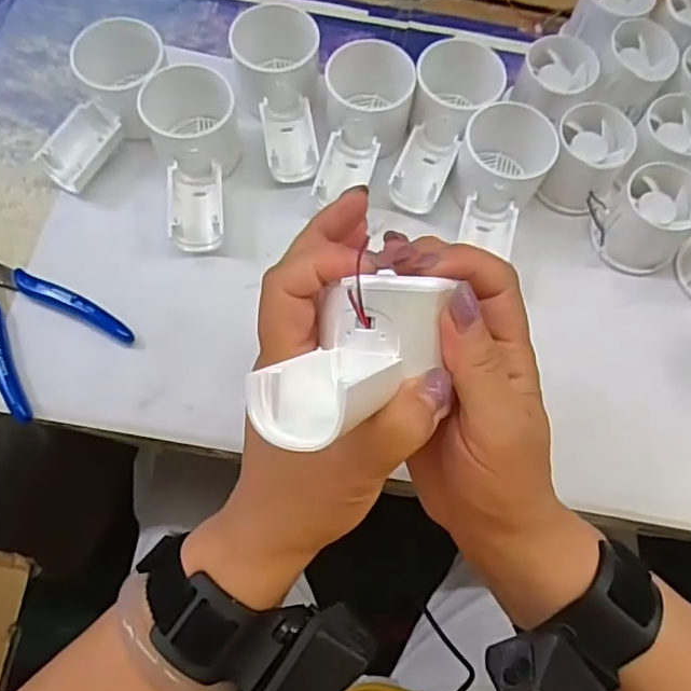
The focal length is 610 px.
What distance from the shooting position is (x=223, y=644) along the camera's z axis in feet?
0.804

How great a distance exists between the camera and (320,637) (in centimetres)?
24.9

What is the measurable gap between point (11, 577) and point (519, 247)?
0.392 m

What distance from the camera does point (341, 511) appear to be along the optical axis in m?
0.231

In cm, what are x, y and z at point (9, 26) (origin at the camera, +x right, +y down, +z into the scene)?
(-25.8, -24.5, 46.6)

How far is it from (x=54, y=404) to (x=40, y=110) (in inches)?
8.98

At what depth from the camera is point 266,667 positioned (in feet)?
0.842

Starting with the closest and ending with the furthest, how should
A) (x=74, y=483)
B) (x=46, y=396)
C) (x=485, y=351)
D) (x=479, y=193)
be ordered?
(x=485, y=351) → (x=46, y=396) → (x=479, y=193) → (x=74, y=483)

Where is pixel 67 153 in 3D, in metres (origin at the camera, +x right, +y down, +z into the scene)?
(-0.189, -0.130, 0.412)

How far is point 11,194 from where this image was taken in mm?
417

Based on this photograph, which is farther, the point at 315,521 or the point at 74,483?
the point at 74,483

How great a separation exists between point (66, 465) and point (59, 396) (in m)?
0.462

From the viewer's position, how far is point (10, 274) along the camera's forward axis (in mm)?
388

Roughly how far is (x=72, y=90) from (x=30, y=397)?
0.770ft

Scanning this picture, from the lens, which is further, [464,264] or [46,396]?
[46,396]

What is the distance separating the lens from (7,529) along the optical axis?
74.6 centimetres

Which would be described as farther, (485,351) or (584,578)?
(584,578)

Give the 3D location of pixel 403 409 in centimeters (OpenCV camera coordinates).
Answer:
(2.1, 2.3, 21.6)

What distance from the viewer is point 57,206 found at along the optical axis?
1.343 feet

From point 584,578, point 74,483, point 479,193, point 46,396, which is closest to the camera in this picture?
point 584,578

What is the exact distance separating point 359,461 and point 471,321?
67 mm

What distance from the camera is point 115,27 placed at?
0.395 metres

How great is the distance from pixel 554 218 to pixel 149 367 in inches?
11.42
